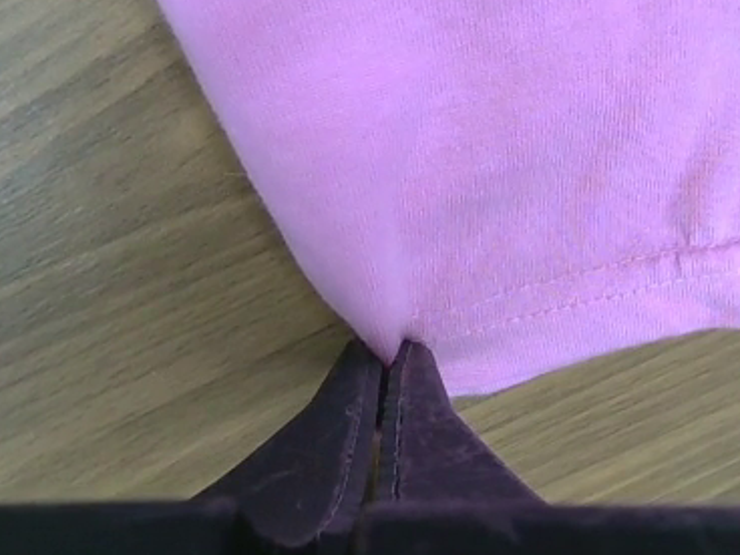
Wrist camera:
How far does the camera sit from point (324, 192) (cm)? 12
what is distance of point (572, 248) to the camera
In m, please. 0.14
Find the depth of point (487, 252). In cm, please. 14
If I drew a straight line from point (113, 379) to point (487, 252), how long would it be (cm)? 7
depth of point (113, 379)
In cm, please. 14
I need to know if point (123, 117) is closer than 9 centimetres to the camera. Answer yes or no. No
